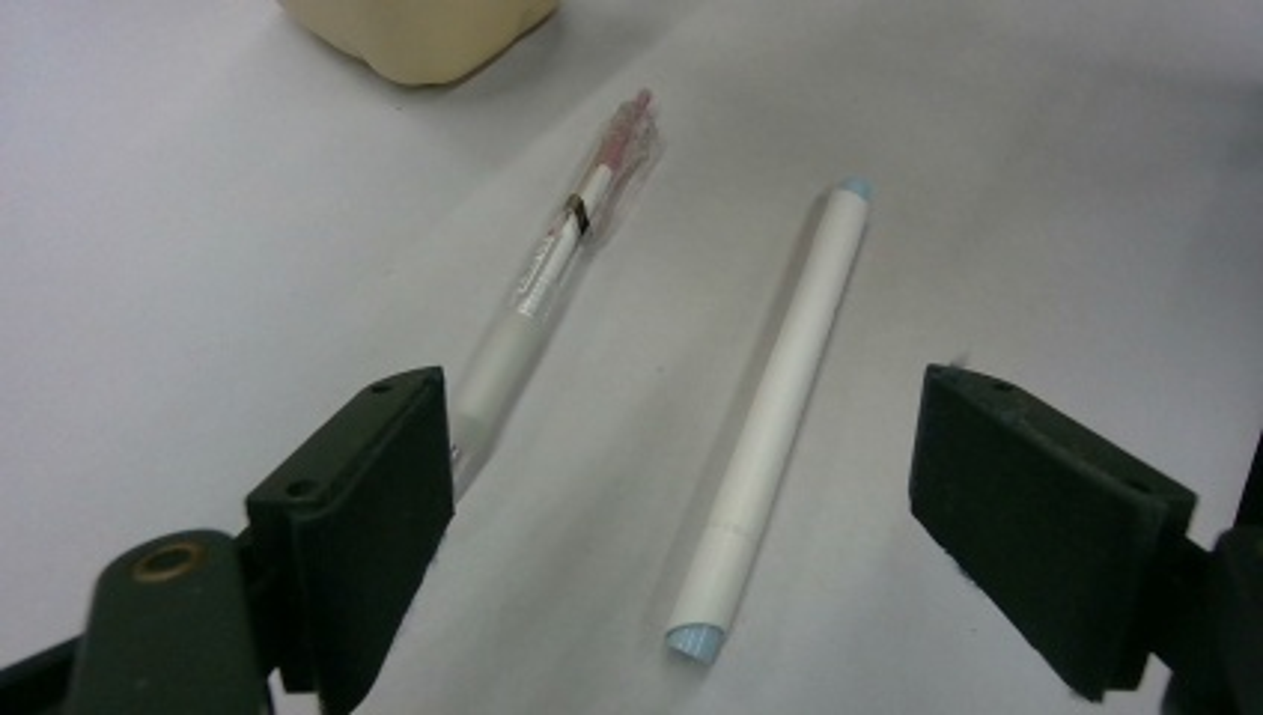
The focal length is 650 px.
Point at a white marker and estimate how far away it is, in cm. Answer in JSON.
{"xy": [707, 603], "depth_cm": 14.2}
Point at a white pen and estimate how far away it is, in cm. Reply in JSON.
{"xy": [507, 356], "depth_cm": 17.4}
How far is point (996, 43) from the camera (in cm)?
25.8
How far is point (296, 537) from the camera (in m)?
0.063
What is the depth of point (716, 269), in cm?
19.6
